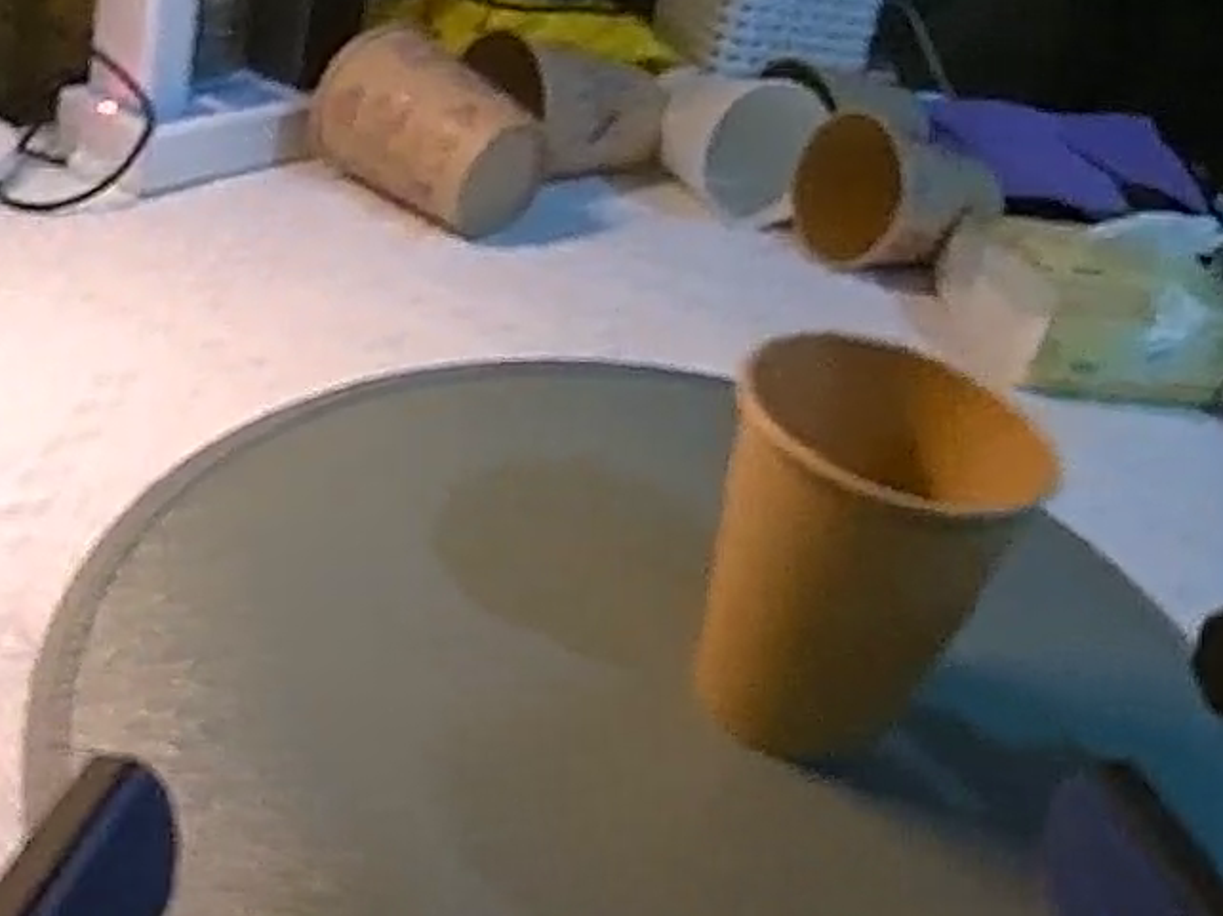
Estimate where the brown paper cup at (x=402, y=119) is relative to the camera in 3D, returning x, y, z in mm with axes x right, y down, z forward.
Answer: (-80, -135, 443)
